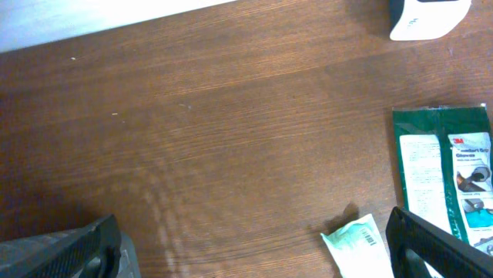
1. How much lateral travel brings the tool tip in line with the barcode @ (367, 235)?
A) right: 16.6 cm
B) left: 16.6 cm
A
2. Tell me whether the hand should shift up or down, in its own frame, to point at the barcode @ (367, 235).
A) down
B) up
A
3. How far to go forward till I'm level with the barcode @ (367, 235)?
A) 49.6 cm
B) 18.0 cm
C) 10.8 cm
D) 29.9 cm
B
